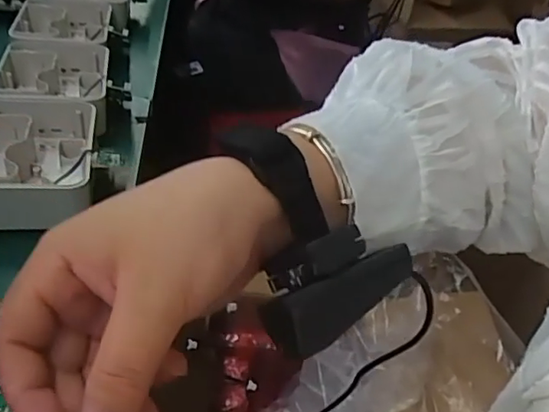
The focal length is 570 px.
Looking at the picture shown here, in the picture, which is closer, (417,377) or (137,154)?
(137,154)

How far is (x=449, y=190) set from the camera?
30.2 centimetres

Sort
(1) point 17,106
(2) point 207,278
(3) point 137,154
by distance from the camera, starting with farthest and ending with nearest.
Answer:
(3) point 137,154
(1) point 17,106
(2) point 207,278

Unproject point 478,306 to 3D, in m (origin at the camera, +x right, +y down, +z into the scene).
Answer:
(0.250, 0.124, 0.710)

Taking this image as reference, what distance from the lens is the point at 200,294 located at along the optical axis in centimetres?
21.6

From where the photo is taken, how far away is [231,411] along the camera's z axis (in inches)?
32.31

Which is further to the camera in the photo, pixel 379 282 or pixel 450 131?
pixel 450 131

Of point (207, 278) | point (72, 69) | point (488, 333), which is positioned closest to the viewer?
point (207, 278)

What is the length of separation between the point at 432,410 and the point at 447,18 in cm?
185.6

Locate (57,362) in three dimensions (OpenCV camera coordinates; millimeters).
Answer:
(-89, 64, 228)

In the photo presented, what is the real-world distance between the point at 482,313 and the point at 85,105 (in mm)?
526

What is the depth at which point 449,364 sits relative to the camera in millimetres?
760

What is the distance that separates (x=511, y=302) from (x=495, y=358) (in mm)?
83

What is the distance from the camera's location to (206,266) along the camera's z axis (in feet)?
0.72

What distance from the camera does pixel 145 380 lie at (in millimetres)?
203

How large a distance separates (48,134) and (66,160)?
44 mm

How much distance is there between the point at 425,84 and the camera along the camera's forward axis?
0.29 metres

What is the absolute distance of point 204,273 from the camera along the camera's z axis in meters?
0.22

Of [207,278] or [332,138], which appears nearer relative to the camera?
[207,278]

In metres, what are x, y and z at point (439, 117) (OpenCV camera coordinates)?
(0.082, -0.044, 0.287)

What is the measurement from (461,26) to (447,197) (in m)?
2.19

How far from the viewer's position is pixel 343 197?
26.5 centimetres

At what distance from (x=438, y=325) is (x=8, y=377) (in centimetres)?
66.0
